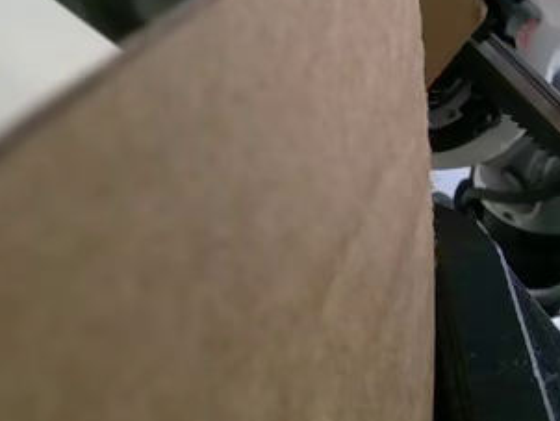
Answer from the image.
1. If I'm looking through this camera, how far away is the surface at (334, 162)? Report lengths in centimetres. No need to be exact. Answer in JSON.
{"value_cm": 6}
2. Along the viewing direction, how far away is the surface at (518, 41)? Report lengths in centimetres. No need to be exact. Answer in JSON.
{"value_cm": 18}
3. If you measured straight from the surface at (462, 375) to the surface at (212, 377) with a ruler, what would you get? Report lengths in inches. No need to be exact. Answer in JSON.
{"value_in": 1}
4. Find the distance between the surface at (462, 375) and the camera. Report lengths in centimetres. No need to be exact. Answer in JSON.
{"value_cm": 6}
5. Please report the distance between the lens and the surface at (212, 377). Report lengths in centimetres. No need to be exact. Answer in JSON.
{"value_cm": 5}
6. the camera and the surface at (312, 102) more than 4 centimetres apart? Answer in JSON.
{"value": true}
